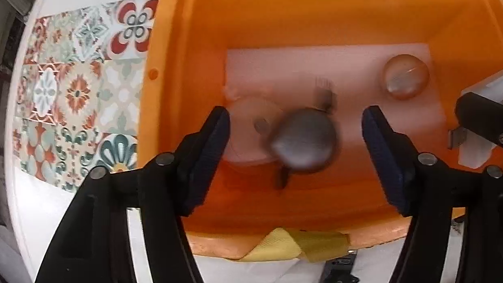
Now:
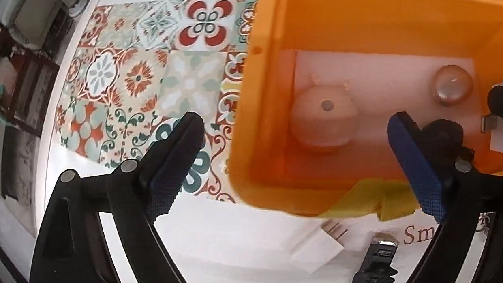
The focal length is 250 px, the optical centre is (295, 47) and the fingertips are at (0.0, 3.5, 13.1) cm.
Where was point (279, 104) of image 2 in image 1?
[204, 115]
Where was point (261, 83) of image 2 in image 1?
[155, 111]
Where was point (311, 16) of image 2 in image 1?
[231, 14]
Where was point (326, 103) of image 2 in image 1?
[256, 112]
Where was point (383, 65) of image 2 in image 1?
[324, 59]
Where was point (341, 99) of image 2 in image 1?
[272, 105]
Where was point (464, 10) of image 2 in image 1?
out of view
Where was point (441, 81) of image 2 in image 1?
[392, 73]
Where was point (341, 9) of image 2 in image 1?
[263, 3]
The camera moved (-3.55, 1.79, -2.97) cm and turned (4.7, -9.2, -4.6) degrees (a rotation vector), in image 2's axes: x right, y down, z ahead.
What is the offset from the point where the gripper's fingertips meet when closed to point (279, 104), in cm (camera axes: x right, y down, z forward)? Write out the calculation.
Match in image 1: (204, 115)
Lens distortion: too large to triangulate
Estimated depth ≈ 19.6 cm
Right of the camera = (x - centre x) × depth / focal length = (279 - 295) × 19.6 / 250 = -1.3 cm
Down from the camera = (y - centre y) × depth / focal length = (104 - 47) × 19.6 / 250 = 4.5 cm
Offset = (right, down, depth) - fingertips = (-1.3, 4.5, 19.6) - (0.0, 3.5, 13.1) = (-1.3, 1.0, 6.5) cm
Is that point where the fingertips would close? no
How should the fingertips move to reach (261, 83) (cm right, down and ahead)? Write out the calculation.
Match in image 1: (155, 111)
Lens distortion: too large to triangulate
Estimated depth ≈ 15.4 cm
Right of the camera = (x - centre x) × depth / focal length = (261 - 295) × 15.4 / 250 = -2.1 cm
Down from the camera = (y - centre y) × depth / focal length = (83 - 47) × 15.4 / 250 = 2.2 cm
Offset = (right, down, depth) - fingertips = (-2.1, 2.2, 15.4) - (0.0, 3.5, 13.1) = (-2.1, -1.3, 2.3) cm
Is that point where the fingertips would close? no
